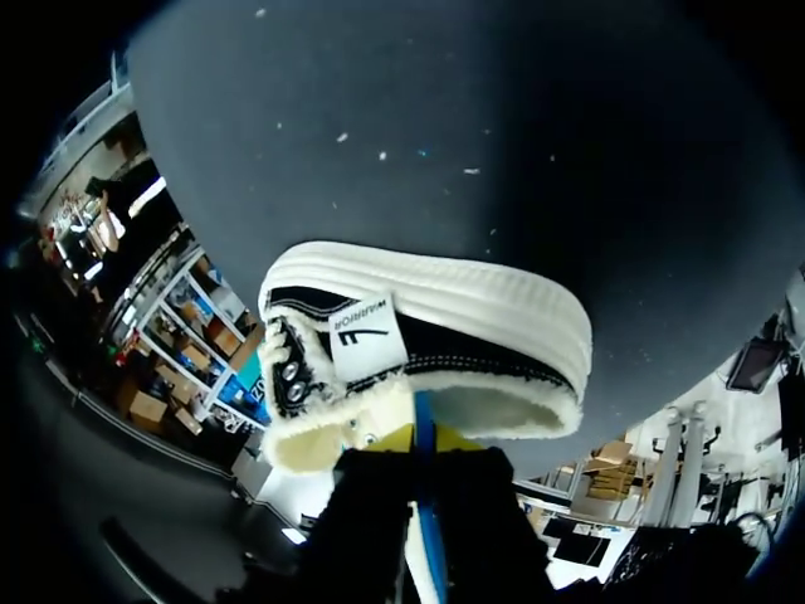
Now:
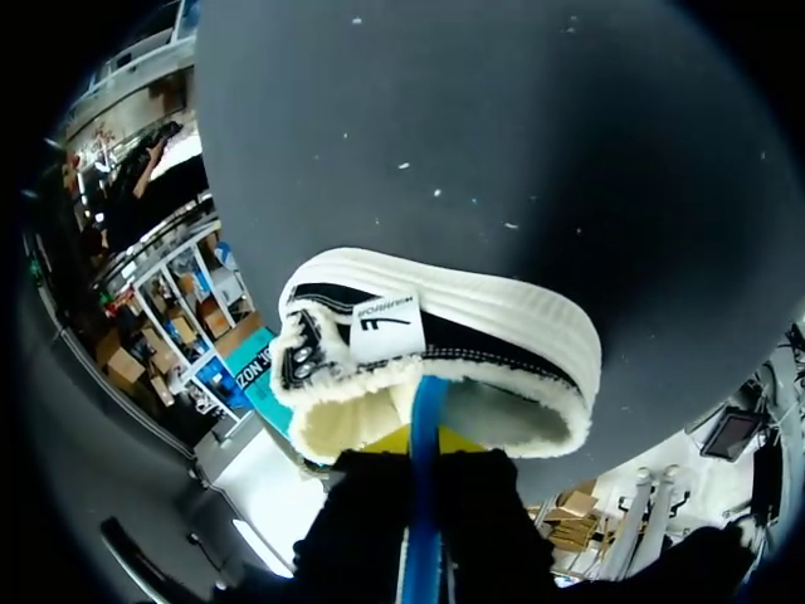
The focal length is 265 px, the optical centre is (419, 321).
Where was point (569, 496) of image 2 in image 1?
[602, 447]
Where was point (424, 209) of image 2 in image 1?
[378, 181]
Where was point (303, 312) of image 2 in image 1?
[282, 319]
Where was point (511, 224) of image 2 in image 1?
[471, 169]
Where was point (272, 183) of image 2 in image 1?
[231, 195]
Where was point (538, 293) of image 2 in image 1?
moved
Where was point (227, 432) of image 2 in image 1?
[259, 445]
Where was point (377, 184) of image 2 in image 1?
[324, 167]
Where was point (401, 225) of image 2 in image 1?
[359, 204]
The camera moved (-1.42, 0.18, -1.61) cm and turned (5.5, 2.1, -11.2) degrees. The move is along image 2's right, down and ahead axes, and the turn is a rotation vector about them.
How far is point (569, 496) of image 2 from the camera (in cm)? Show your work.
Match in image 1: (602, 447)
Lens distortion: too large to triangulate
Estimated depth ≈ 123.6 cm
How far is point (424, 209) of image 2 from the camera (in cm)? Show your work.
Match in image 1: (378, 181)
Lens distortion: too large to triangulate
Estimated depth ≈ 12.9 cm
